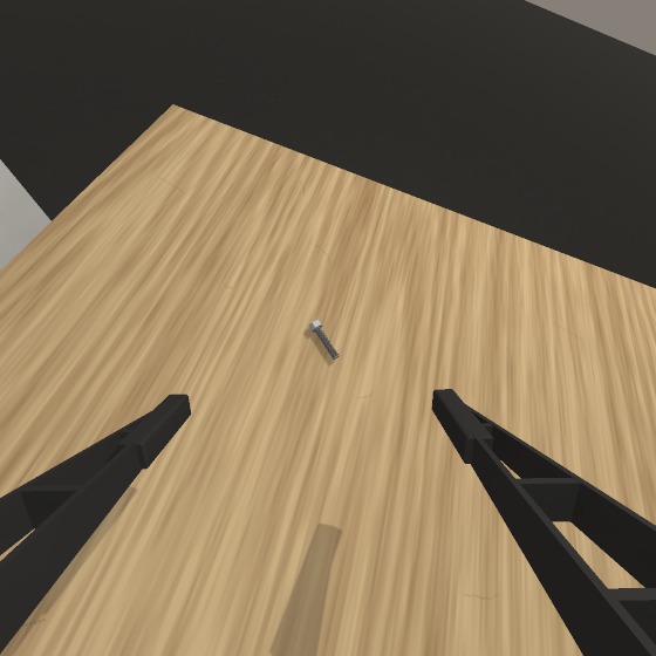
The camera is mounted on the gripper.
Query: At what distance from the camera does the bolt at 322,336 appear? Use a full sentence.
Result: The bolt at 322,336 has a depth from the camera of 20.1 centimetres.
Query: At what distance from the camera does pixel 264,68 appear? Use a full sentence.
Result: Pixel 264,68 has a depth from the camera of 155.6 centimetres.
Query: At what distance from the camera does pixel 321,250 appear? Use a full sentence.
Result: Pixel 321,250 has a depth from the camera of 24.0 centimetres.
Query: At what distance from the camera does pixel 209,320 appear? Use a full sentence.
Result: Pixel 209,320 has a depth from the camera of 19.6 centimetres.
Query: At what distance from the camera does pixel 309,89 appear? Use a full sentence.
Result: Pixel 309,89 has a depth from the camera of 155.5 centimetres.
